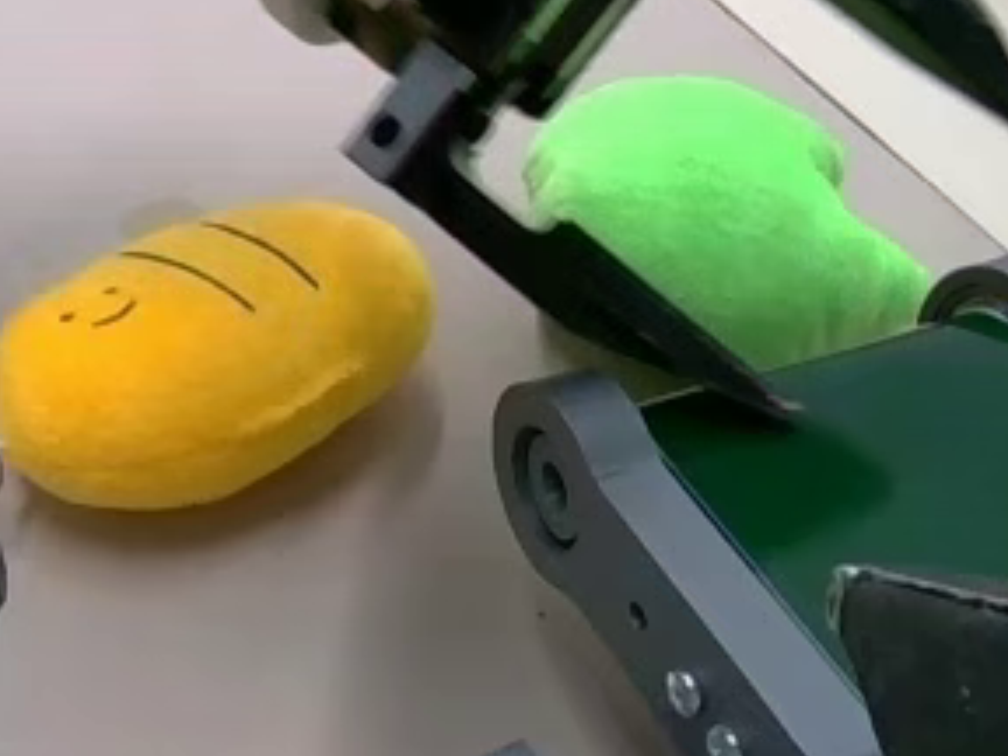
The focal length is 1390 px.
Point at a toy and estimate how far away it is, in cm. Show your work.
Position in the image: (180, 369)
Endpoints: (9, 454), (413, 252)
Size in pixels = sqrt((413 - 9)^2 + (454 - 252)^2) = 452 px
Real size: about 10.3 cm
Depth = focal length * real size / size in pixels = 1390 * 10.3 / 452 = 31.7 cm
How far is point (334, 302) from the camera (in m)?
0.305
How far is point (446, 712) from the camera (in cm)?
28.1
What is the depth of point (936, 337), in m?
0.262
